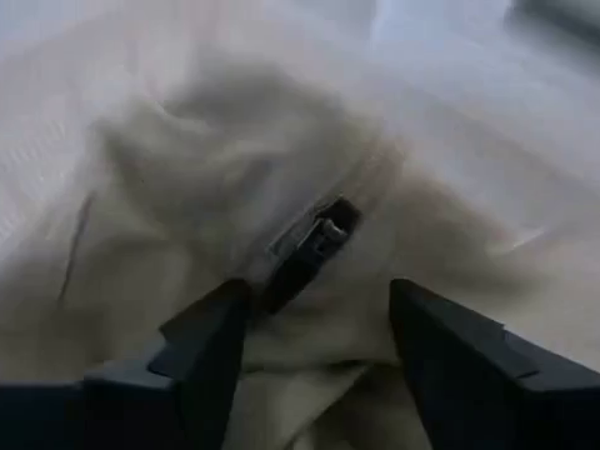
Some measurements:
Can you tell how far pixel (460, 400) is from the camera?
It's 7.3 centimetres away.
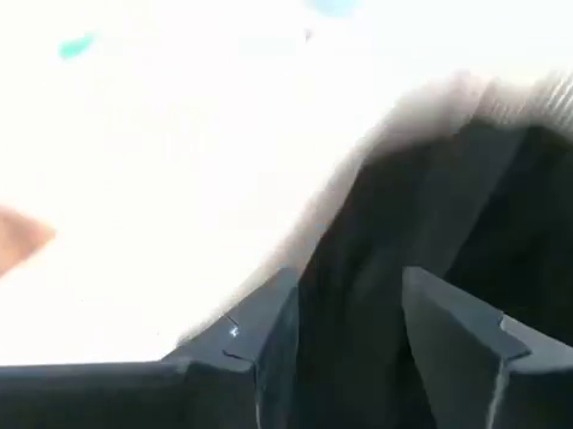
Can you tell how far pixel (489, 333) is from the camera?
It's 6.5 centimetres away.
